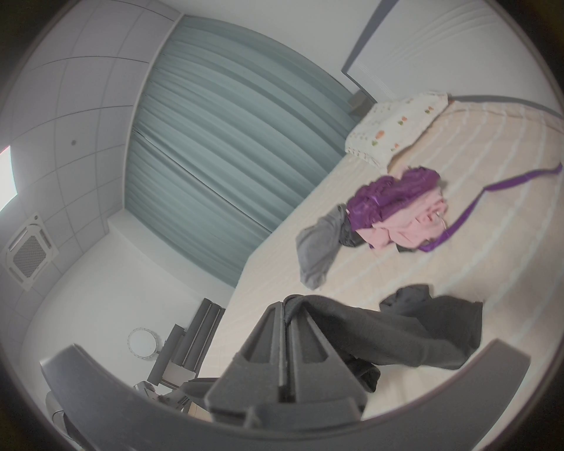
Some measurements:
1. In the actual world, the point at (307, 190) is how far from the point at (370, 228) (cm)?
127.4 cm.
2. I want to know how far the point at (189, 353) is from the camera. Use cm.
160.8 cm.
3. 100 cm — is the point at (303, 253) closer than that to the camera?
Yes.
